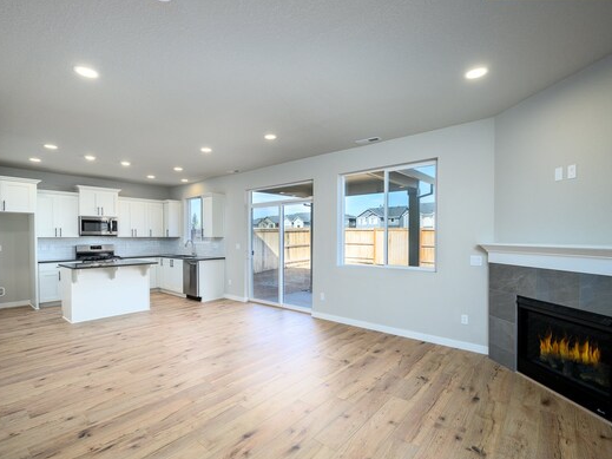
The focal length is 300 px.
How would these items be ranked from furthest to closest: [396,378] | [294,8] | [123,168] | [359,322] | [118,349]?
1. [123,168]
2. [359,322]
3. [118,349]
4. [396,378]
5. [294,8]

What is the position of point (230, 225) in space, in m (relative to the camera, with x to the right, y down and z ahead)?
(-1.70, -0.08, 6.66)

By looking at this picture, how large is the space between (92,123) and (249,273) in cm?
389

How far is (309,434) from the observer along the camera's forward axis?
216 centimetres

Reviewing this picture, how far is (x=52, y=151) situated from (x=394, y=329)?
595cm

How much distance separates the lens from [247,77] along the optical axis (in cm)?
255

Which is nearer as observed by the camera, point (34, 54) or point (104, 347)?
point (34, 54)

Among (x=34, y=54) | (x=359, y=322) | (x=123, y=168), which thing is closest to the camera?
(x=34, y=54)

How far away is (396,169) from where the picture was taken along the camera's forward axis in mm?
4479

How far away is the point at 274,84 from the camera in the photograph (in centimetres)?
270

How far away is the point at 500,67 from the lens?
8.38 feet

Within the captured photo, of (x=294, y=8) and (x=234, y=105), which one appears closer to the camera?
(x=294, y=8)

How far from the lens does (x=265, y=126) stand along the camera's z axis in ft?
12.3

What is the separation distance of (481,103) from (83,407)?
184 inches

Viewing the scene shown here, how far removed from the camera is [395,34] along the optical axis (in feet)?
6.77

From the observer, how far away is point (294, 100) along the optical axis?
3.05 m

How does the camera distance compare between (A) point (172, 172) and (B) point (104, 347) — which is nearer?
(B) point (104, 347)

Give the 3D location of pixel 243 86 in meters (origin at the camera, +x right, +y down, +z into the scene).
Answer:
(-0.58, -1.30, 2.71)

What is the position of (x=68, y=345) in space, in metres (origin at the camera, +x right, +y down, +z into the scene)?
(-3.07, 1.49, 3.76)

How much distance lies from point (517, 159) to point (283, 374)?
333 centimetres

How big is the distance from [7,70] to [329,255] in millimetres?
4269

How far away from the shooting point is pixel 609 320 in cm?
247

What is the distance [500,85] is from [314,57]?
71.3 inches
